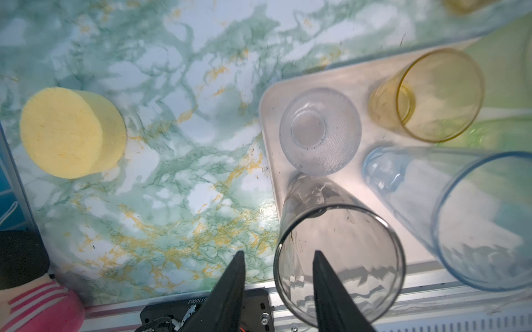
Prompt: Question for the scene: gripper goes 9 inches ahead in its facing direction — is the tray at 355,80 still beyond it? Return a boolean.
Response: false

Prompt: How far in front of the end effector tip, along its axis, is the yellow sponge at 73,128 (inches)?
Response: 6 inches

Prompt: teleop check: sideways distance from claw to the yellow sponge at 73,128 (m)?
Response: left by 0.24 meters

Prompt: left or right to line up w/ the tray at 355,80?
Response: right

